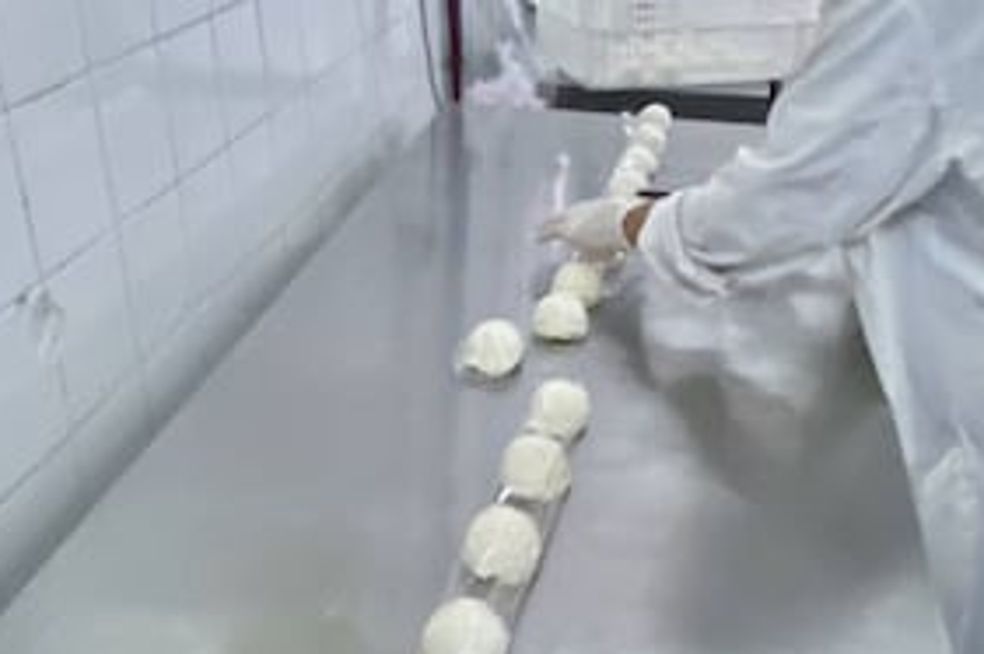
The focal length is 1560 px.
How far does the white plastic crate lie from the point of view of this shot?
2.91 metres
